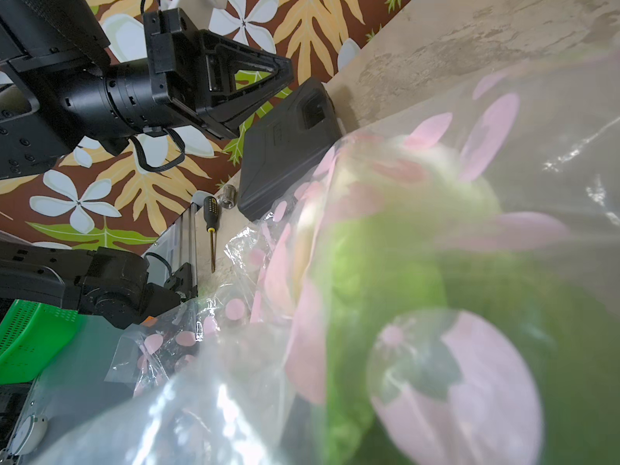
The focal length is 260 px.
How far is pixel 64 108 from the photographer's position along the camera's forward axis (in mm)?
237

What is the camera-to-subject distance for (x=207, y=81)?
22.4cm

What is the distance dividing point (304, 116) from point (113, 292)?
379 mm

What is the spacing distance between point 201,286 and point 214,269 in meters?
0.036

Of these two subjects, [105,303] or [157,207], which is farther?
[157,207]

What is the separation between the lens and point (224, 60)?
23.9cm

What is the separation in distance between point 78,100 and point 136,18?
355mm

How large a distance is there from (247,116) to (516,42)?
1.206 ft

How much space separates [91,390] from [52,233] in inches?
13.24

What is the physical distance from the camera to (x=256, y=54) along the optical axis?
0.233 m

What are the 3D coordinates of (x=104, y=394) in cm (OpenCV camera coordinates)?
(-37.0, 27.4, 48.9)

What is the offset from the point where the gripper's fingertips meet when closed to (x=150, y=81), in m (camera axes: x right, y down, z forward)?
(-0.139, -0.169, 0.130)

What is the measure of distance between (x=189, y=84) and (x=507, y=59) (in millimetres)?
384

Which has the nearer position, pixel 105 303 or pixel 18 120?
pixel 18 120

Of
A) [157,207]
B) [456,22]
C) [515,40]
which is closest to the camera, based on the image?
[515,40]

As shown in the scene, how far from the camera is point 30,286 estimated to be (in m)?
0.338

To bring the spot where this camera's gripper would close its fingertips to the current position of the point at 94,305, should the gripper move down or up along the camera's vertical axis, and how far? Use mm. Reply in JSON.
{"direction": "down", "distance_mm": 42}

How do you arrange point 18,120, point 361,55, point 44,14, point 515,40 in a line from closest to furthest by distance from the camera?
point 44,14 < point 18,120 < point 515,40 < point 361,55

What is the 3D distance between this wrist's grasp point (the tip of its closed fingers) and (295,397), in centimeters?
5.5

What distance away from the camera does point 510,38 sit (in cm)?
34.2

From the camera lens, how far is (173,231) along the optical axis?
0.674m

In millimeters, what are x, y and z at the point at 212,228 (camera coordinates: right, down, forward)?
(-199, -7, 545)

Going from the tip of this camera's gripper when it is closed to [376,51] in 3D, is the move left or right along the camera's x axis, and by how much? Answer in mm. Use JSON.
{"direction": "right", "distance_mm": 135}

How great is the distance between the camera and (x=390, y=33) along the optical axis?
537 millimetres

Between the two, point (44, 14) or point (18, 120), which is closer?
point (44, 14)

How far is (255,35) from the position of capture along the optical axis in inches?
21.40

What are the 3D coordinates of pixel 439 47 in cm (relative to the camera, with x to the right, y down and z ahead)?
(21.5, -28.6, 42.1)
